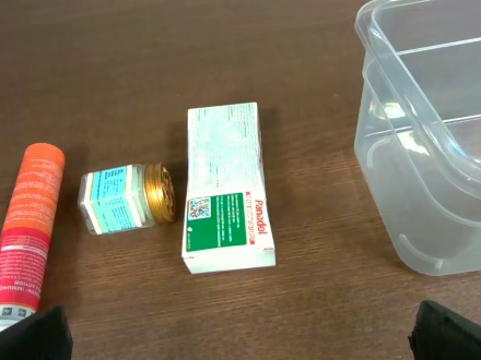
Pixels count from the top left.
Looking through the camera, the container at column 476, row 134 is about 0.26 metres away.
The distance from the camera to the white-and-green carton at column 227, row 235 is 0.20 metres.
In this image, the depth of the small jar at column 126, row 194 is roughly 0.21 metres.
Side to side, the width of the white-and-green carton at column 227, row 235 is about 0.05 metres.
